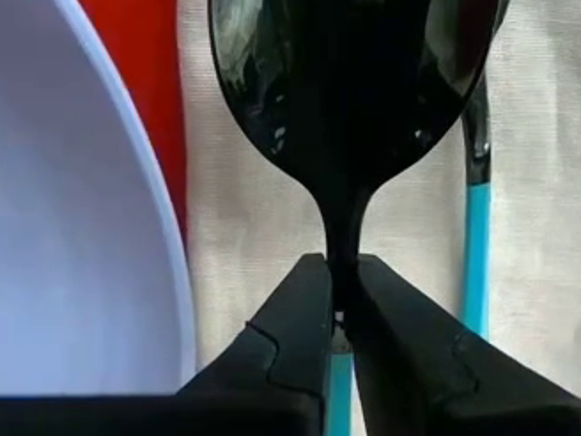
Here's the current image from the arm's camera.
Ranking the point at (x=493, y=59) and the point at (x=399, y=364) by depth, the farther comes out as the point at (x=493, y=59).
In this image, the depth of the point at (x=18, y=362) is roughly 136 millimeters.
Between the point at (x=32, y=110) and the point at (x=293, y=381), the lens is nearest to the point at (x=293, y=381).
